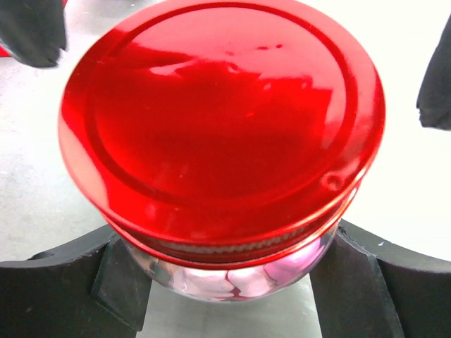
[request] From the jaws, how far left or right is the red lid @ (221, 122)? (in cm)
[reply] Something like 0.2 centimetres to the left.
